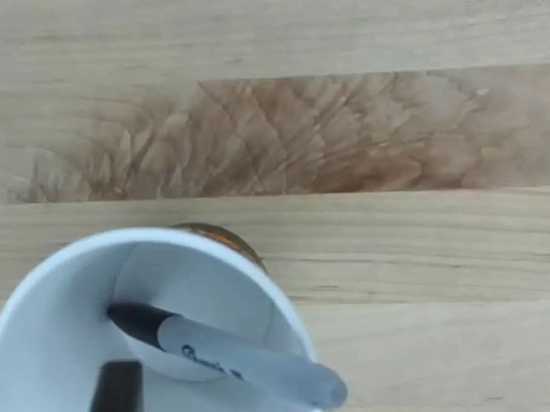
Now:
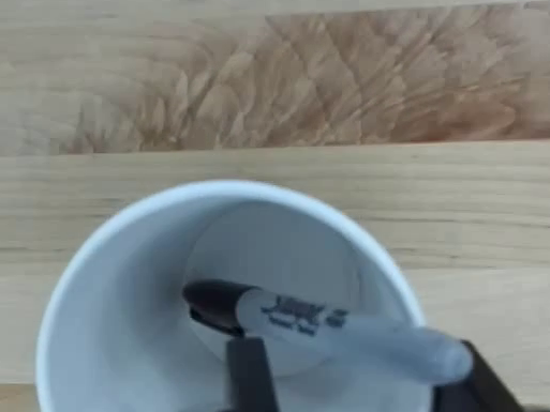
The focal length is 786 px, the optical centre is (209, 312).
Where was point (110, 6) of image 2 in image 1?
[59, 72]
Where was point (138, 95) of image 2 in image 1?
[86, 151]
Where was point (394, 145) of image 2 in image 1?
[315, 194]
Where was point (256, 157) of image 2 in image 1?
[195, 206]
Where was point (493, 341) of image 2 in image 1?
[409, 367]
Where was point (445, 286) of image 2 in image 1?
[364, 318]
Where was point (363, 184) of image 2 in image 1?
[289, 229]
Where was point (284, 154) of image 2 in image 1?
[219, 203]
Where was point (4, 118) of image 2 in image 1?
out of view
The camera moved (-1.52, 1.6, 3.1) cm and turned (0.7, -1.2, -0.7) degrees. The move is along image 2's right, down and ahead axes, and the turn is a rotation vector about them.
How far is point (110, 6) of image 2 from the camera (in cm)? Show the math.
Match in image 1: (59, 72)
Lens distortion: small
Corrected for the turn = (59, 72) rotated by (-0.7, 1.2, 0.7) degrees = (79, 82)
Parallax in y = 82 - 6 = 76 px
Pixels from centre = 82 - 312 = -230 px
Depth = (focal length · move down - pixels from centre · move ahead) / parallax = (786 · 1.6 - (-230) · 3.1) / 76 = (1257.6 - (-713)) / 76 = 1970.6 / 76 = 25.9 cm
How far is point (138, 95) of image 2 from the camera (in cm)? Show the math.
Match in image 1: (86, 151)
Lens distortion: small
Corrected for the turn = (86, 151) rotated by (-0.7, 1.2, 0.7) degrees = (105, 160)
Parallax in y = 160 - 95 = 65 px
Pixels from centre = 160 - 312 = -152 px
Depth = (focal length · move down - pixels from centre · move ahead) / parallax = (786 · 1.6 - (-152) · 3.1) / 65 = (1257.6 - (-471.2)) / 65 = 1728.8 / 65 = 26.6 cm
